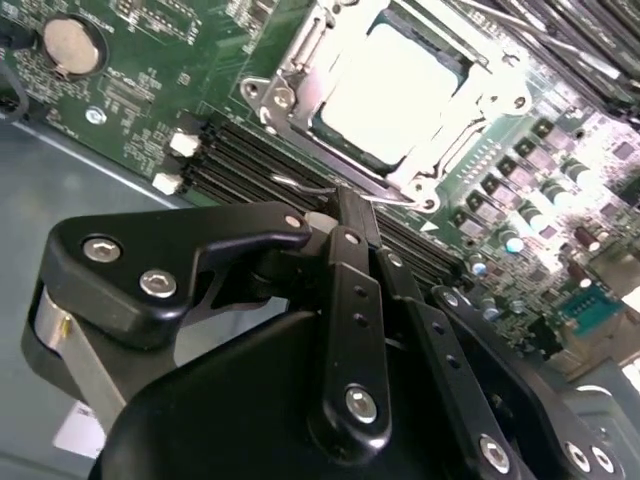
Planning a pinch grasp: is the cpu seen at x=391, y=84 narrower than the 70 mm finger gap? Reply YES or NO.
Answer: YES
